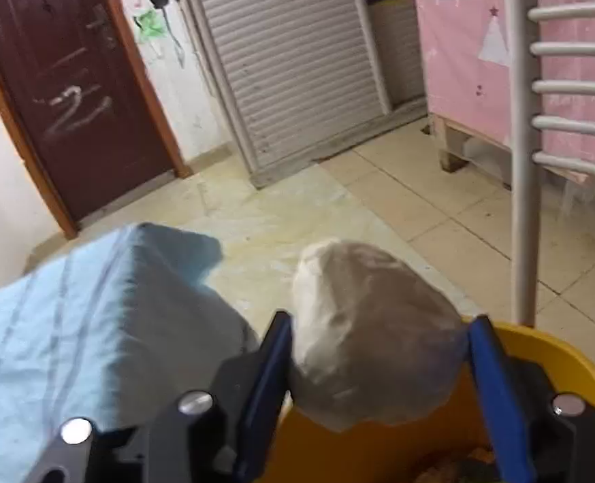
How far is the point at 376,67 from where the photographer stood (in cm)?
186.5

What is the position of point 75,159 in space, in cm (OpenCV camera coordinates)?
(-134.3, -45.9, 221.9)

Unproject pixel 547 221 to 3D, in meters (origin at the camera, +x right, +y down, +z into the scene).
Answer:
(0.799, -0.061, 1.177)

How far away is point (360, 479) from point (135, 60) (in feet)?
7.49

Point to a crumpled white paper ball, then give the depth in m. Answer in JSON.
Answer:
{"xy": [374, 335], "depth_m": 0.100}

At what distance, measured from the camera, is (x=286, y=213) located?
1.75 metres

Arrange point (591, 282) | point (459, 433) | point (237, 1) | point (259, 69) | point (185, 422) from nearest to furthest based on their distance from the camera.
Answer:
point (185, 422) → point (459, 433) → point (591, 282) → point (237, 1) → point (259, 69)

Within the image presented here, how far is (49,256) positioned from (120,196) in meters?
0.61

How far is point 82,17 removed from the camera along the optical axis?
6.090 feet

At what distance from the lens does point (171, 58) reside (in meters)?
2.10

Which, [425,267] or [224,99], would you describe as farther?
[224,99]

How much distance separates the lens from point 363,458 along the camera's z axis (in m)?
0.35

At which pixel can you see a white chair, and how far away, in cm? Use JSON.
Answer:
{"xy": [523, 160], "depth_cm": 36.3}

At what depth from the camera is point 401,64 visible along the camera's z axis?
6.383 feet

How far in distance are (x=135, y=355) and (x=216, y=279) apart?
1362 millimetres

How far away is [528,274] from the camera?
431mm

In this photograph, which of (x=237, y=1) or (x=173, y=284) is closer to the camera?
(x=173, y=284)

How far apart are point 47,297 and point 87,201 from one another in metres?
2.38

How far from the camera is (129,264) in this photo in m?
0.28
